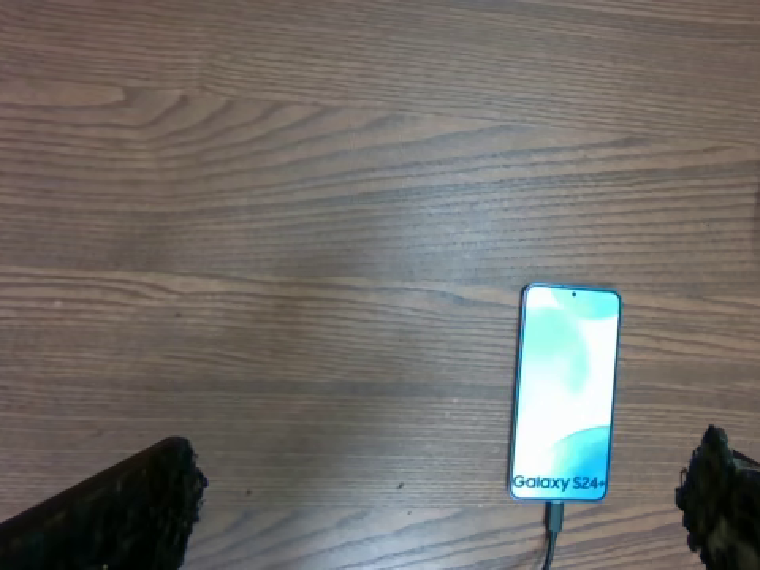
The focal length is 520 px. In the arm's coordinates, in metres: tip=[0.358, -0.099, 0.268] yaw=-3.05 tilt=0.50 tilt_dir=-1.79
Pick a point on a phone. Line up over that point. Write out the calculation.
Phone: at (570, 315)
Going straight down, the gripper lands at: (385, 341)
Offset right in the picture: about 0.133 m
Offset up in the picture: about 0.019 m
Picture right, in the arm's axes = (cos(yaw), sin(yaw)) = (cos(-3.05), sin(-3.05)) = (-0.996, -0.091)
Picture up, in the arm's axes = (-sin(yaw), cos(yaw)) = (0.091, -0.996)
Move = offset right * picture right + offset up * picture up = 0.133 * (-0.996, -0.091) + 0.019 * (0.091, -0.996) = (-0.131, -0.031) m
New position = tip + move = (0.358, -0.099) + (-0.131, -0.031) = (0.227, -0.130) m
Distance to move = sqrt((-0.131)^2 + (-0.031)^2) = 0.135 m
Already lined up (within 0.02 m)? 0.135 >= 0.02, so no
